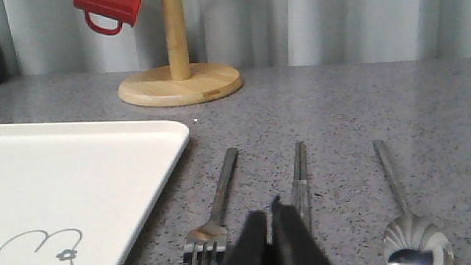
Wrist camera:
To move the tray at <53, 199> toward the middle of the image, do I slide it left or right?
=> Right
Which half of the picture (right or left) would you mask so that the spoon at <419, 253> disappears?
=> Right
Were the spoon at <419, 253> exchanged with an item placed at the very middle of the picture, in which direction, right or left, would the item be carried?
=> Right
